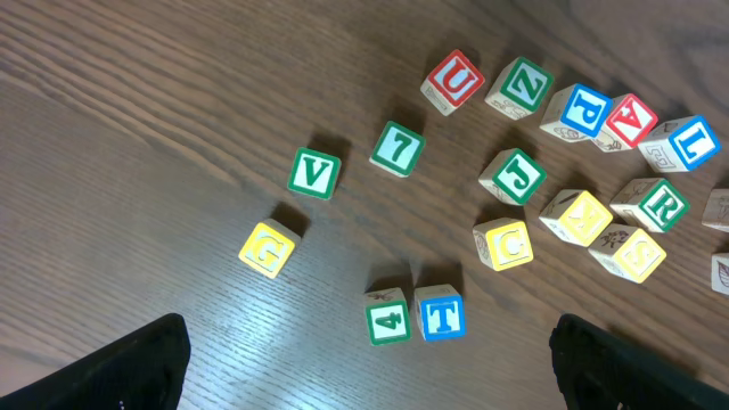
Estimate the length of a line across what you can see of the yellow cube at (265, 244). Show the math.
Actual span ≈ 3.0 cm
Endpoints: (251, 235), (287, 259)
Span in the image = √((287 - 251)² + (259 - 235)²) = 43 px
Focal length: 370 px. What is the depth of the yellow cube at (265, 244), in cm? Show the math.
Distance = focal length × actual span / span in the image = 370 × 3.0 / 43 = 25.8 cm
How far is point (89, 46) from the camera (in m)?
0.276
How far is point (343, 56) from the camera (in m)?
0.282
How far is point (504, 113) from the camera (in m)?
0.287
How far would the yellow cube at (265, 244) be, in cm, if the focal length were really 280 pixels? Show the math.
Distance = focal length × actual span / span in the image = 280 × 3.0 / 43 = 19.5 cm
